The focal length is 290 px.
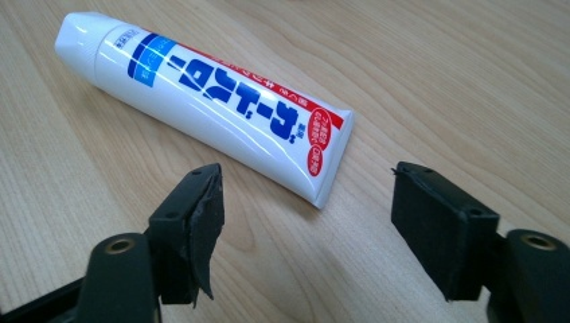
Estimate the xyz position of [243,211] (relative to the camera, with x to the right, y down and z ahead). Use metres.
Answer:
(-0.019, 0.024, 0.142)

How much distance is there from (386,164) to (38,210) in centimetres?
17.5

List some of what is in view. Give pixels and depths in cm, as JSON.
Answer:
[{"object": "tube", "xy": [202, 94], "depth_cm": 13.9}]

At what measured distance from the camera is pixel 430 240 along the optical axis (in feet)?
0.250

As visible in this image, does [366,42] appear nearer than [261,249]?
No

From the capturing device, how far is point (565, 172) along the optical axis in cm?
16.8

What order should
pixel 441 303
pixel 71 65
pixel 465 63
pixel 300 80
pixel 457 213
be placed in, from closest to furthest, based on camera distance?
1. pixel 457 213
2. pixel 441 303
3. pixel 71 65
4. pixel 300 80
5. pixel 465 63

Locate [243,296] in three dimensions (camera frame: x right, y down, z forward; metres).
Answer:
(-0.017, 0.057, 0.123)

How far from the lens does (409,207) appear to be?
85mm

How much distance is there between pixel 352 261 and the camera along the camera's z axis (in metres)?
0.134

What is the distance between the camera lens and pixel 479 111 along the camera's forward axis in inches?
7.40

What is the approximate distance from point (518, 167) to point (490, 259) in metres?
0.135

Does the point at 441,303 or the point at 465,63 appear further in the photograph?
the point at 465,63

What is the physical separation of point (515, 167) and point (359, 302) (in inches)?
4.86

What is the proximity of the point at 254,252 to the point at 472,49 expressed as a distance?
22.0 cm

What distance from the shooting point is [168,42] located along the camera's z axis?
14.7cm

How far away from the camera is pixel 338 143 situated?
15.1cm

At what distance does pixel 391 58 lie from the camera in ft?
0.683
